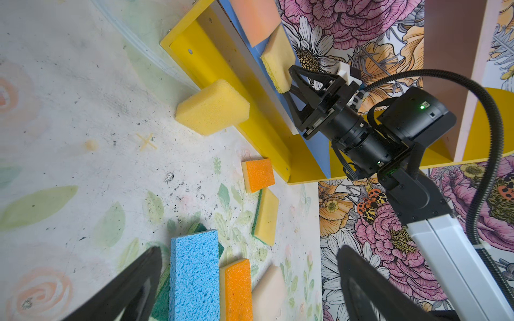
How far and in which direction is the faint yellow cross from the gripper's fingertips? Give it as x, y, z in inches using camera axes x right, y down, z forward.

(-5.9, -2.8, 6.6)

